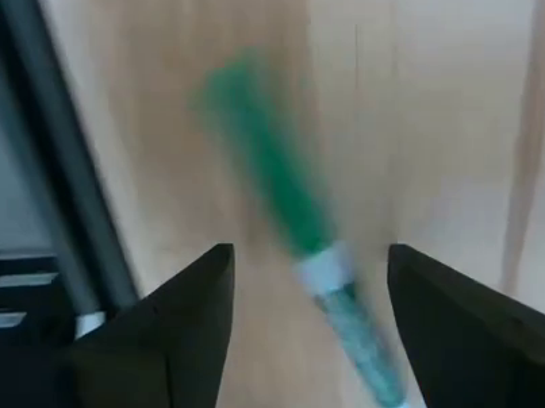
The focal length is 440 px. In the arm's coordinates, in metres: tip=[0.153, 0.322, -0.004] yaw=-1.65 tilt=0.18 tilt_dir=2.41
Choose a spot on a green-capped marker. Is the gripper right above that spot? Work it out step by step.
Green-capped marker: pixel (302, 235)
Where the gripper would land: (310, 256)
Gap right in the picture ≈ -0.002 m
Gap up in the picture ≈ 0.007 m
Picture right, in the arm's axes = (cos(yaw), sin(yaw)) = (cos(-1.65), sin(-1.65)) = (-0.079, -0.997)
Picture up, in the arm's axes = (-sin(yaw), cos(yaw)) = (0.997, -0.079)
Move = gap right × picture right + gap up × picture up = -0.002 × (-0.079, -0.997) + 0.007 × (0.997, -0.079) = (0.007, 0.001) m
New position = tip + move = (0.153, 0.322) + (0.007, 0.001) = (0.160, 0.323) m
Distance to move = √(0.007² + 0.001²) = 0.007 m
Lined up (within 0.02 m)? 0.007 < 0.02, so yes
